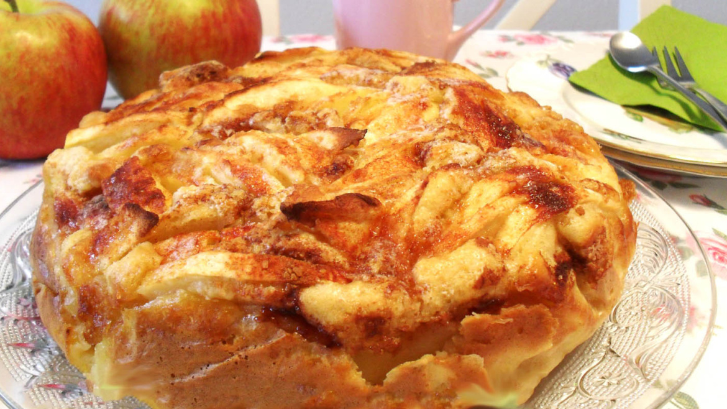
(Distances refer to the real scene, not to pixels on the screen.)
Q: What's the length of the vector from pixel x=442, y=205 to pixel x=205, y=322? A rough figure will do. Don't use digits.
A: four inches
Q: At what distance from the camera does the apple cake at x=329, y=235 appear? A rough figure will do. Don't use digits.
A: fourteen inches
Q: 6 inches: is pixel x=245, y=288 farther than that from the camera?
A: yes
